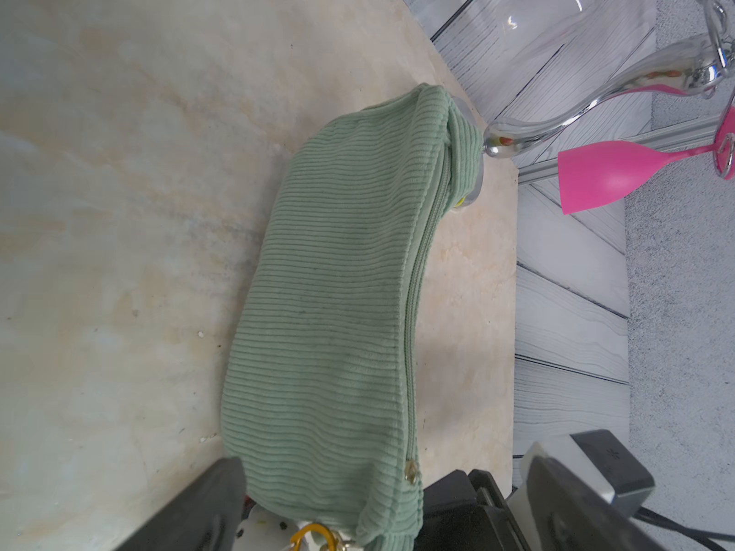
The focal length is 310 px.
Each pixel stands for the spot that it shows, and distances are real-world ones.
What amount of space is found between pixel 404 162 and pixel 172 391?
19.2 cm

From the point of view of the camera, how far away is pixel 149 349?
0.182 meters

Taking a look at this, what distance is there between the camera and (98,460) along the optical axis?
0.533 ft

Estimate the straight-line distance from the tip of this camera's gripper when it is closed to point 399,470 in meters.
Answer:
0.058

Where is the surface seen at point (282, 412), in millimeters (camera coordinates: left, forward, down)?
(49, 177, 75)

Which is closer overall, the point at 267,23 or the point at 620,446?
the point at 620,446

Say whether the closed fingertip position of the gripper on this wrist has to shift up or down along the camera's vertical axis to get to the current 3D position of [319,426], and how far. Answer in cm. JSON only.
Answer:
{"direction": "down", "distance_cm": 2.1}

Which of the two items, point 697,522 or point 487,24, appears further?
point 697,522

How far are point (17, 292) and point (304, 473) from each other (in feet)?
0.519

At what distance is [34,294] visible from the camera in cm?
15.1

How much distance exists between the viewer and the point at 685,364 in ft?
1.814

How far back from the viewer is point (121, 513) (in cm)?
16.6

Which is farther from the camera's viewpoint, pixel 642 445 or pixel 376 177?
pixel 642 445

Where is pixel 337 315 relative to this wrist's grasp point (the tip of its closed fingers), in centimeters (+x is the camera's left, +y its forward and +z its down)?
(2.0, 8.6, -3.3)

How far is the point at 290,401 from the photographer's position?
0.176m

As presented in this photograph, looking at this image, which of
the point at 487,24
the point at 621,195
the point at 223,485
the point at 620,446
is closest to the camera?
the point at 223,485

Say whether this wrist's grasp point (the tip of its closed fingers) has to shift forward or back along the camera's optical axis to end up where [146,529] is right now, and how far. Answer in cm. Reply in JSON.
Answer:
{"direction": "back", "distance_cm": 2.8}

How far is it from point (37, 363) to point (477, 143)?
0.861ft

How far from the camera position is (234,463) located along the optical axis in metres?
0.088

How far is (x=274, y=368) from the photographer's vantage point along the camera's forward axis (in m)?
0.185

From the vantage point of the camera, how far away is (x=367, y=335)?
6.46 inches

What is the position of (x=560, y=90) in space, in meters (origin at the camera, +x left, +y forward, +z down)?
(-0.337, 0.542, -0.300)

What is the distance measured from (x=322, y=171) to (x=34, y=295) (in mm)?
162

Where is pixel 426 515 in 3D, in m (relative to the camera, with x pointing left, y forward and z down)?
(-0.034, 0.172, 0.131)

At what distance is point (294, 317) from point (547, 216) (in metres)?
0.740

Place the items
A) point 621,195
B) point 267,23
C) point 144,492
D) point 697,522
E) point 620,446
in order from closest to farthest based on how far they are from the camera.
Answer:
1. point 620,446
2. point 144,492
3. point 267,23
4. point 621,195
5. point 697,522

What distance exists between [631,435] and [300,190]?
0.769 metres
